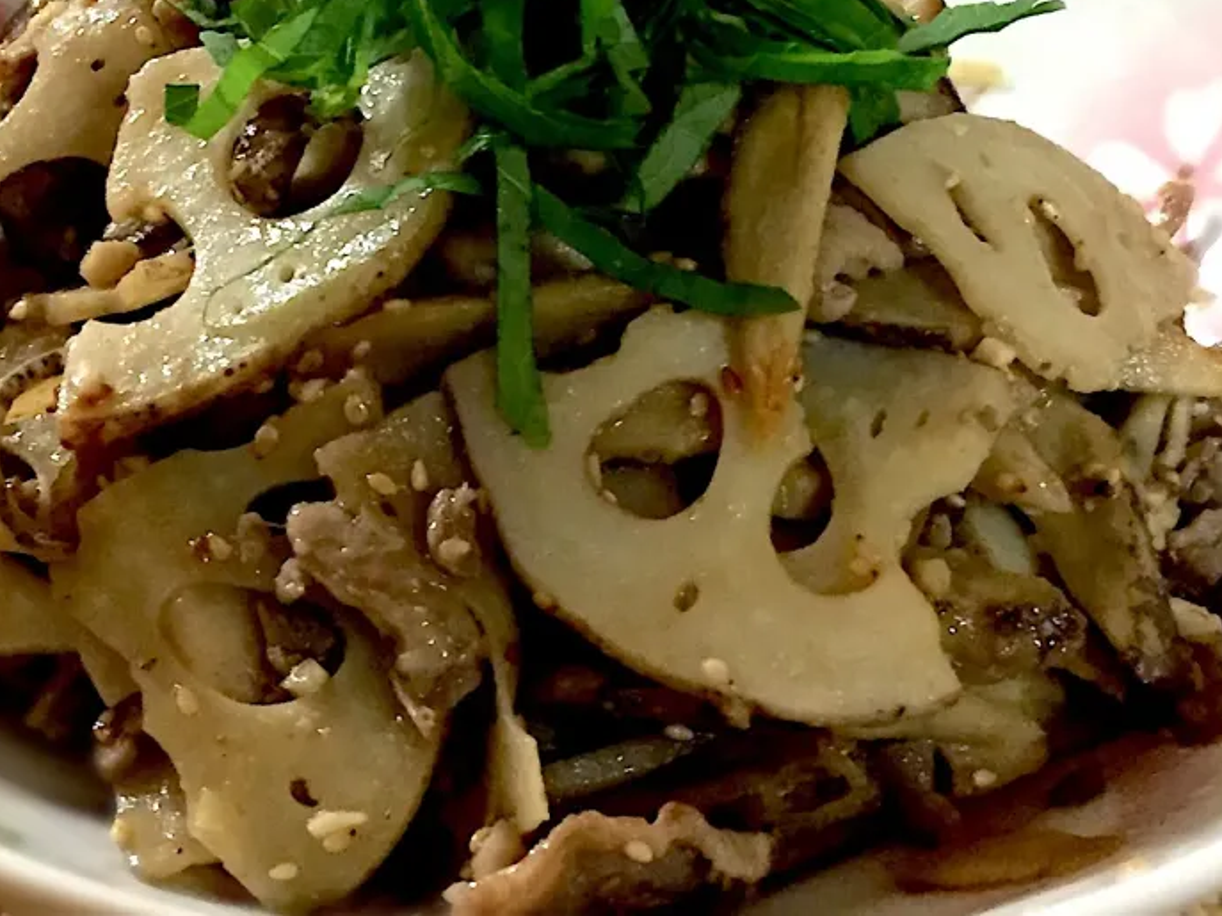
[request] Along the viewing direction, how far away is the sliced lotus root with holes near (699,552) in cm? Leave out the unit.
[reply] 20.1
